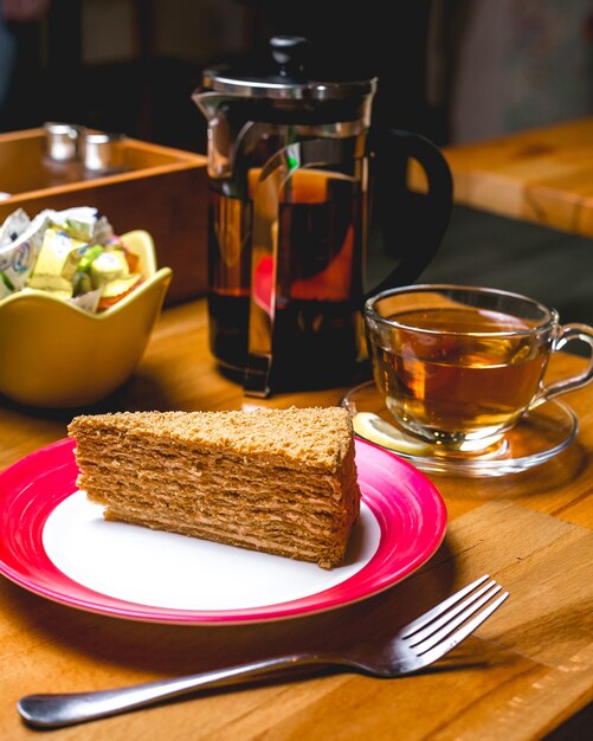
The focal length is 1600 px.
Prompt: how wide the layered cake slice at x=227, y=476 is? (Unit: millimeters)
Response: About 61mm

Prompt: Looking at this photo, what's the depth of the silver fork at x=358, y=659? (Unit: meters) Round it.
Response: About 0.68m

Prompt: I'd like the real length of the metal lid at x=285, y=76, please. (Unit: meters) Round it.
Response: About 0.10m

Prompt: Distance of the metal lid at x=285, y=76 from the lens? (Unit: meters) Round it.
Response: About 0.90m

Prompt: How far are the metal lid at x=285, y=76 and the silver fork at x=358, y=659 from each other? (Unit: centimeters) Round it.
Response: About 36cm

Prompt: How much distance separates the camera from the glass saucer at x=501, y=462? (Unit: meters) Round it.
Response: About 0.85m

